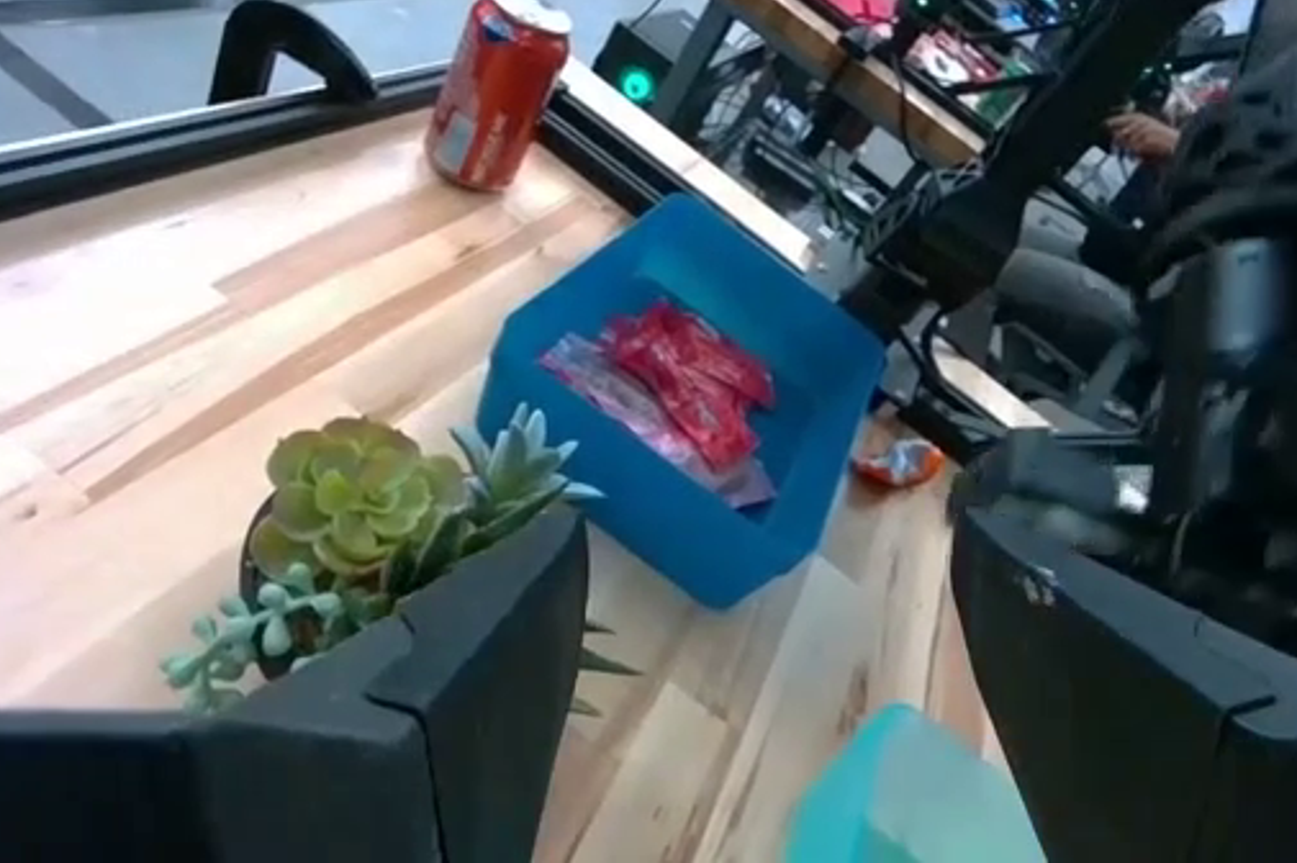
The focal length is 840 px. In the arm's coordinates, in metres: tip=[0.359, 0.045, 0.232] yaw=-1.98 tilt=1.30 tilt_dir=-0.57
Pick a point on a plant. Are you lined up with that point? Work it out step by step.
Plant: pixel (381, 514)
Where the gripper would land if it went straight down: below the picture
Gap right in the picture ≈ -0.046 m
Gap up in the picture ≈ 0.121 m
Picture right, in the arm's axes = (cos(yaw), sin(yaw)) = (cos(-1.98), sin(-1.98)) = (-0.398, -0.917)
Picture up, in the arm's axes = (-sin(yaw), cos(yaw)) = (0.917, -0.398)
Move = gap right * picture right + gap up * picture up = -0.046 * (-0.398, -0.917) + 0.121 * (0.917, -0.398) = (0.129, -0.006) m
Goal = tip + move = (0.359, 0.045) + (0.129, -0.006) = (0.488, 0.039) m
Length of the move = sqrt(0.129^2 + (-0.006)^2) = 0.129 m
Lined up (within 0.02 m)? 0.129 >= 0.02, so no
